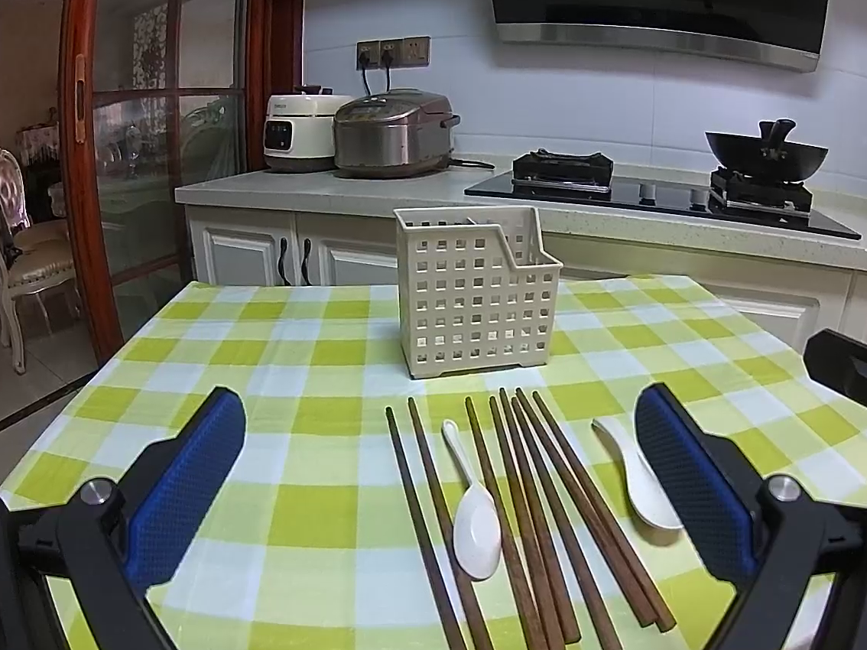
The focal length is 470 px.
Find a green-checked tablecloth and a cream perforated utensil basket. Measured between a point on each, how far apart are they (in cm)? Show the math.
Green-checked tablecloth: at (306, 368), depth ≈ 45.5 cm
Cream perforated utensil basket: at (478, 310), depth ≈ 43.2 cm
Difference in the image plane ≈ 18.1 cm
Depth difference = 45.5 - 43.2 = 2.3 cm
Total distance = √(difference in the image plane² + depth difference²) = √(18.1² + 2.3²) = 18.2 cm
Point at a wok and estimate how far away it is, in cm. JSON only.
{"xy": [767, 154], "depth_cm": 76.2}
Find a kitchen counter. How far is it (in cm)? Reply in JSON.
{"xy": [596, 207], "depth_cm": 80.0}
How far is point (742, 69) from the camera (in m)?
1.052
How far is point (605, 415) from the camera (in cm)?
38.1
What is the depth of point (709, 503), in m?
0.071
